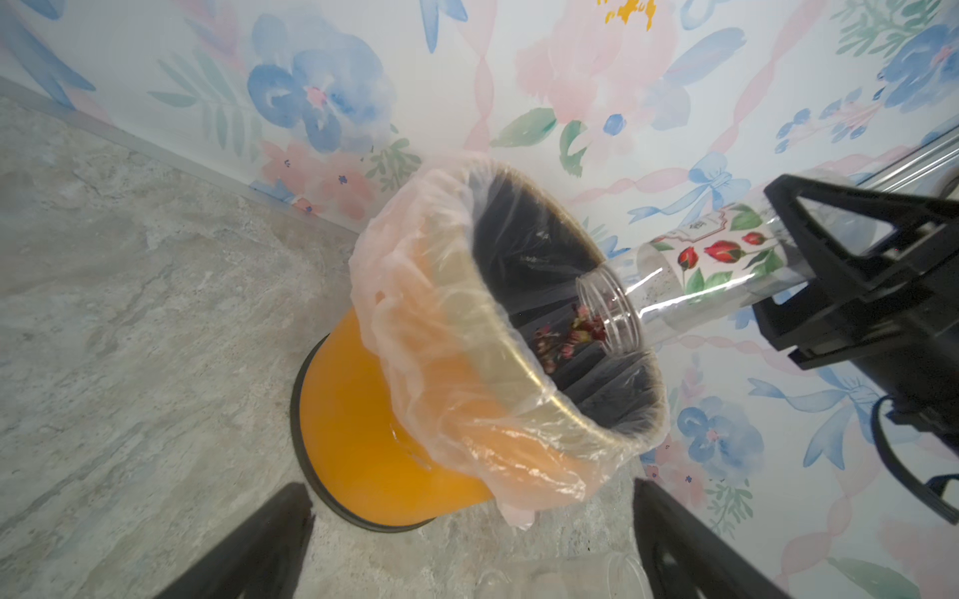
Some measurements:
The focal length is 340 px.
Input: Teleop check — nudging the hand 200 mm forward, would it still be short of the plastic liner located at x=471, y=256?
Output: no
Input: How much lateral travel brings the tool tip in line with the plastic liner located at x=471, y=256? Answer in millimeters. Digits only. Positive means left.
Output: +1
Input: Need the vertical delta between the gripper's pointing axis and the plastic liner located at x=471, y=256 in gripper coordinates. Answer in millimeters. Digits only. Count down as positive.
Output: -31
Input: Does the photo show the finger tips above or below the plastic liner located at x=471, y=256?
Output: below
